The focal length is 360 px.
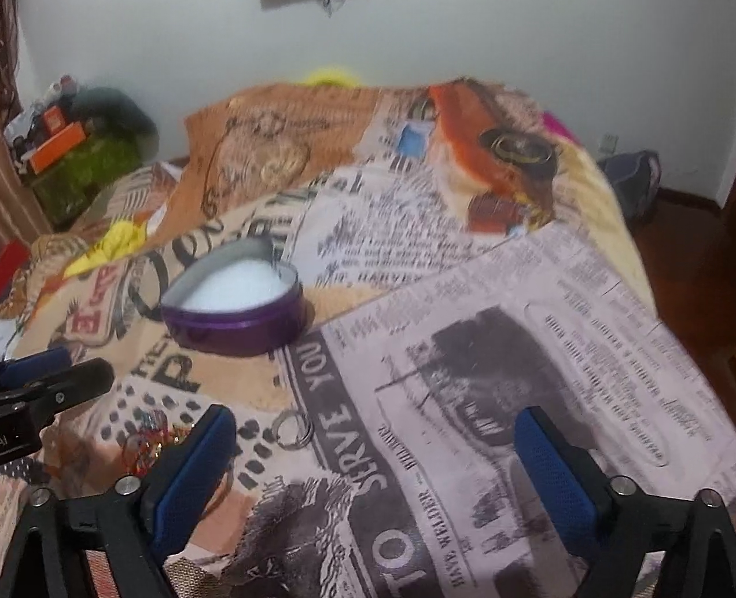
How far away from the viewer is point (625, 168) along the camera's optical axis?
3.510 feet

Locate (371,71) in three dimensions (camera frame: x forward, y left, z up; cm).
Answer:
(119.2, -1.3, 88.7)

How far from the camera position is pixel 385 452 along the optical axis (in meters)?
0.151

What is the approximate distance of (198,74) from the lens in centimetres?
119.7

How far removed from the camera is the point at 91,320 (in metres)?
0.279

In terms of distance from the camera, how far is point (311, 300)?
256mm

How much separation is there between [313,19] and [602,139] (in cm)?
129.5

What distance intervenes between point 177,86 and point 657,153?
6.866 ft

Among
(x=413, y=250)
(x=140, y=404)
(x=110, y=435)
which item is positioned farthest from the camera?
(x=413, y=250)

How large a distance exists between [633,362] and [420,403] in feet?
0.439

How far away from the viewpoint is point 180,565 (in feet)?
0.338

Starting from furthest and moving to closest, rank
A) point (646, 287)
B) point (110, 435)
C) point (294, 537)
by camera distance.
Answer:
1. point (646, 287)
2. point (110, 435)
3. point (294, 537)

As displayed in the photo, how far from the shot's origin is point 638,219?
1074 mm

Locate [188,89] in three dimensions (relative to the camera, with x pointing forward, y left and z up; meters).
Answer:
(1.242, 0.791, 0.936)

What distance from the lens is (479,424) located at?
0.163m

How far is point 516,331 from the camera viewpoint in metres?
0.203

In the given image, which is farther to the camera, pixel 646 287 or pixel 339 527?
pixel 646 287

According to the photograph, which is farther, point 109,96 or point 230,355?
point 109,96

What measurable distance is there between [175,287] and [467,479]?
0.729 feet

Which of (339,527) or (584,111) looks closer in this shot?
(339,527)

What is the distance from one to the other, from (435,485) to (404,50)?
1.420 m

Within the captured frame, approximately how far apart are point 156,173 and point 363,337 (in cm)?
101.7

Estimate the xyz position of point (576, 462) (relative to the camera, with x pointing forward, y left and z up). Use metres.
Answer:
(0.071, -0.052, -0.040)
